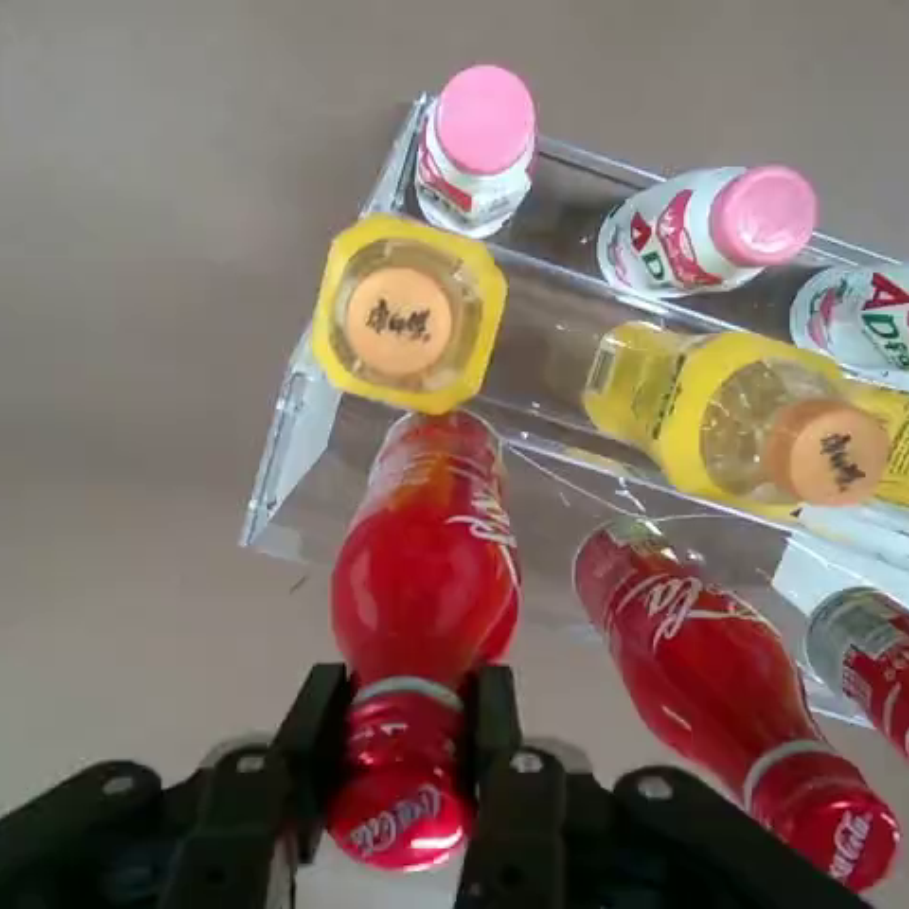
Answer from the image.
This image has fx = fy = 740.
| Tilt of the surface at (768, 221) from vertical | 87 degrees |
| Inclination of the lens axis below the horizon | 78 degrees |
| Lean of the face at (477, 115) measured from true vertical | 83 degrees |
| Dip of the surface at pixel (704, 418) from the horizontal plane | 55 degrees |
